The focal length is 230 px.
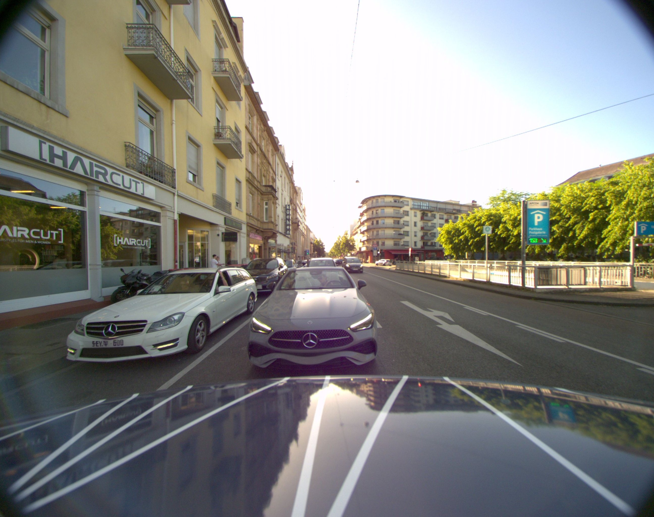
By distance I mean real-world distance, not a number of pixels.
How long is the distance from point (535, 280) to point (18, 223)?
2066 cm

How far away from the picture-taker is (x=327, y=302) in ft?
12.5

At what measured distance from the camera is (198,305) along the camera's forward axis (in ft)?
14.1

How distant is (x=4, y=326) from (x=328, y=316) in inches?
274

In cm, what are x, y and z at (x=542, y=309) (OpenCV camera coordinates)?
(707, 160, 757)

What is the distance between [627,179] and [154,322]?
24.3 metres

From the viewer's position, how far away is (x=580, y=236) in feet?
56.6

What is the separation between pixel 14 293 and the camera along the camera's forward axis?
5.09 meters

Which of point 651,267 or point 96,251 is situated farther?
point 651,267

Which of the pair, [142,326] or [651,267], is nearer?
[142,326]

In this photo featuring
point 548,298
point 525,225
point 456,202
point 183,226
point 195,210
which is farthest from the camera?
point 456,202

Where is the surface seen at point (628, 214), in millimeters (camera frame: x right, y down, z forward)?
(18053, -2805, 13810)

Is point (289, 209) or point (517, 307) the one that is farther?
point (289, 209)

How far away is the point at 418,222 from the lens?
65.4 meters

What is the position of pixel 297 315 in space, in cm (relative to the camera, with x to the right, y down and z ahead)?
(-43, 77, 327)

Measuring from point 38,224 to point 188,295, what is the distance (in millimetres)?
9790

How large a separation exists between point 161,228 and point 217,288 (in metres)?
6.11

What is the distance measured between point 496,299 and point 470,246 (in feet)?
77.3

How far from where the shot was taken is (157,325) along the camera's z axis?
137 inches

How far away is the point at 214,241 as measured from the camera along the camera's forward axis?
47.0ft

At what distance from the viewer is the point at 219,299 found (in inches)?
187

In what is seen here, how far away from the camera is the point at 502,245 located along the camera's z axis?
1043 inches

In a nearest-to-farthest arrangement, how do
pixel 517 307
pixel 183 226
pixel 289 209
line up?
pixel 517 307 → pixel 183 226 → pixel 289 209
